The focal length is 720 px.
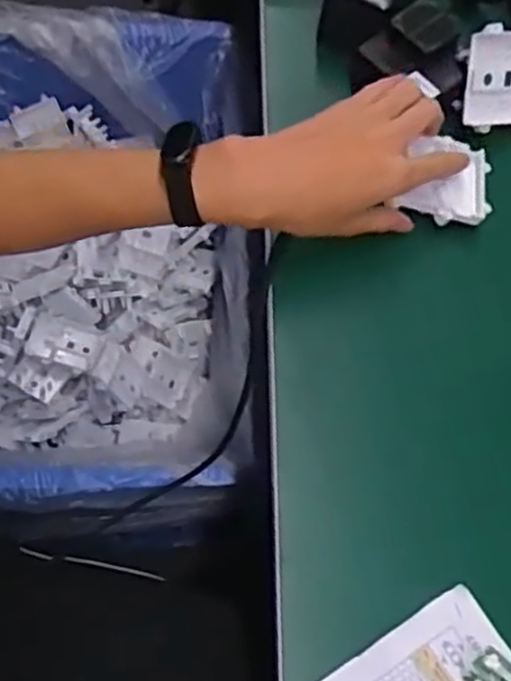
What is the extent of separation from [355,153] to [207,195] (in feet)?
0.32

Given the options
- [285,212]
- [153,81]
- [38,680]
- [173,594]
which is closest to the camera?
[285,212]

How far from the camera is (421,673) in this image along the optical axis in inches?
16.02

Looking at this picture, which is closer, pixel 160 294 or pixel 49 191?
pixel 49 191

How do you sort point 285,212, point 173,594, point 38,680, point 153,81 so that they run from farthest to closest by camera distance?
point 153,81, point 173,594, point 38,680, point 285,212

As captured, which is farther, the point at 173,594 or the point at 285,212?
the point at 173,594

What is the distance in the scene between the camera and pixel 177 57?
0.82m

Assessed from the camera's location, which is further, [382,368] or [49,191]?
[382,368]

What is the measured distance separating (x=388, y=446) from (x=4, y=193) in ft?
1.07

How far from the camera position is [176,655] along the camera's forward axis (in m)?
0.55

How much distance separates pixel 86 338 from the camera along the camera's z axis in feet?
2.76

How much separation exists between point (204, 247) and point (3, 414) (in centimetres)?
31.8

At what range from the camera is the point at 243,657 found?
0.54 m

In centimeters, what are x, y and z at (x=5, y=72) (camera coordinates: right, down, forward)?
(-28.1, -29.9, 82.9)

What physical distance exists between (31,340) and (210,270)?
0.23 m

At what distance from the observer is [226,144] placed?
0.44 meters

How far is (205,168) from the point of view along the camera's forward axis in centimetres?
43.9

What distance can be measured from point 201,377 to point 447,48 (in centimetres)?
46.1

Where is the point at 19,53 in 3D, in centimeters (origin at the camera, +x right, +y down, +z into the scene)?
(-25.7, -30.9, 80.4)

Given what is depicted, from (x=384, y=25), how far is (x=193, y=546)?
57.8 cm

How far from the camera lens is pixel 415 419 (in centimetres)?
54.7

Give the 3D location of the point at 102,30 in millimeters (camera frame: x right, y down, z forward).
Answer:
(-166, -331, 806)

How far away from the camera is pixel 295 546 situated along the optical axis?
0.54 meters
